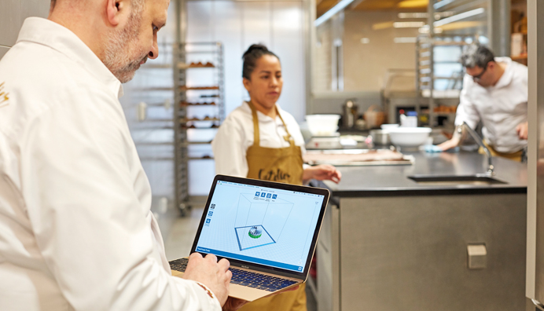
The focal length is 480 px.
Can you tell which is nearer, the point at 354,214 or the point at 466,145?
the point at 354,214

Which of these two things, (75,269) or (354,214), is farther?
(354,214)

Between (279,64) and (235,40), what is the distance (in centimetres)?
419

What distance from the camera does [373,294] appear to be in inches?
83.0

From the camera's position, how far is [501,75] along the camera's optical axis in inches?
147

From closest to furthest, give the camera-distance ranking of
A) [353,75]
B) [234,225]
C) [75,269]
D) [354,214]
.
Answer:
1. [75,269]
2. [234,225]
3. [354,214]
4. [353,75]

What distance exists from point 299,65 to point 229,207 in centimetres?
538

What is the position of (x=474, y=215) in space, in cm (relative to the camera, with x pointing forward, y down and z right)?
(211, 26, 88)

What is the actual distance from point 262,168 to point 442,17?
4.65 m

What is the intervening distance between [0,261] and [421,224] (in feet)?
5.72

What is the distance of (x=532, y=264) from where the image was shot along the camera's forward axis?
3.95ft

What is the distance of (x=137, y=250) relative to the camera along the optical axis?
709 mm

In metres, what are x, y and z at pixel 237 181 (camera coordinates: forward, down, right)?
(1.21, 0.06, -0.09)

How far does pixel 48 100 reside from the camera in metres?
0.69

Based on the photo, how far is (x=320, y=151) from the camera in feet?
11.6

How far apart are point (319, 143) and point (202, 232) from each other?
8.47 feet

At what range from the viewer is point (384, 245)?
2.10 metres

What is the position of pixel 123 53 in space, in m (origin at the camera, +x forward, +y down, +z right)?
(0.85, -0.18, -0.26)

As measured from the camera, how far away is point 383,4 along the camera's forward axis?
22.9ft

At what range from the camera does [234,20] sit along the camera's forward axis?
6.26 meters

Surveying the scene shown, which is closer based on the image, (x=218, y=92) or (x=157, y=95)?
(x=157, y=95)

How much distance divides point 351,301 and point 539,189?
3.78ft

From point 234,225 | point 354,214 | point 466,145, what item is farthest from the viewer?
point 466,145
